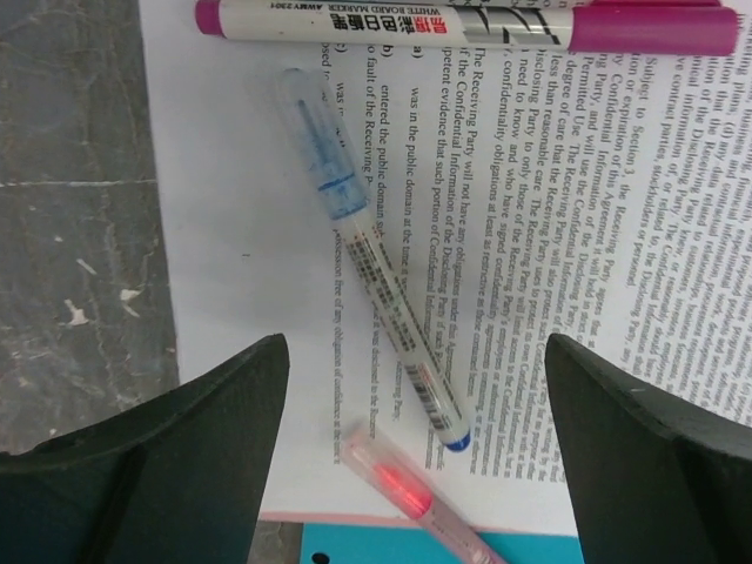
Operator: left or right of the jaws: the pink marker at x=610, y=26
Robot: Right
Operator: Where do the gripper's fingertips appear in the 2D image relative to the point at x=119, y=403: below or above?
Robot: Above
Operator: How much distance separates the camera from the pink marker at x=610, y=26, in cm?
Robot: ~13.2 centimetres
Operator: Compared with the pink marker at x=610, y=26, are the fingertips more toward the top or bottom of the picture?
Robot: Bottom
